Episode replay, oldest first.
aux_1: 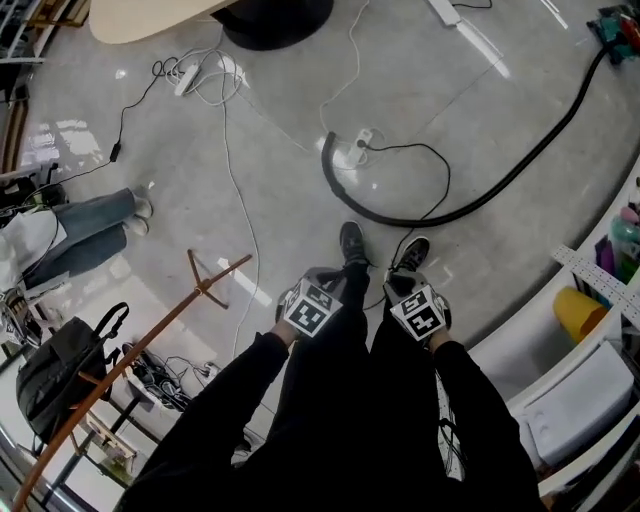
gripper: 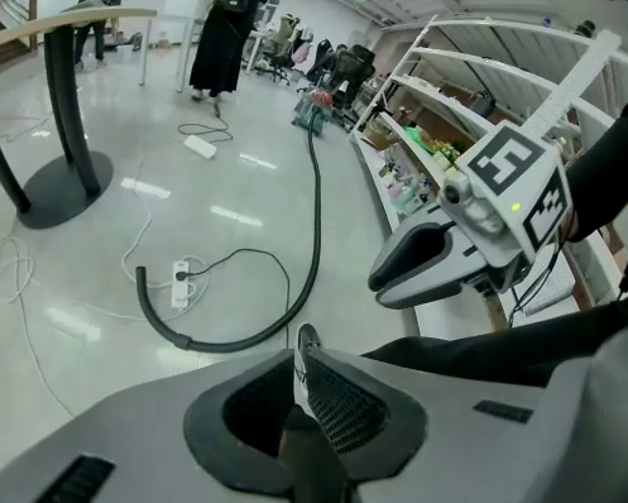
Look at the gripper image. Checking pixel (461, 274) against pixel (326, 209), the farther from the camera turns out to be pixel (326, 209).
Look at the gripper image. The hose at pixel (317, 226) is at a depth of 117 cm.
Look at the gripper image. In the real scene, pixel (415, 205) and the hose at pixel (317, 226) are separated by 79 cm, point to point.
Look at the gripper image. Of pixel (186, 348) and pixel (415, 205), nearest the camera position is pixel (186, 348).
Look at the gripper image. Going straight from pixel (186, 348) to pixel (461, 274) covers 71 cm.
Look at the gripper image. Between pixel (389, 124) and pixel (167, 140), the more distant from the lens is pixel (389, 124).
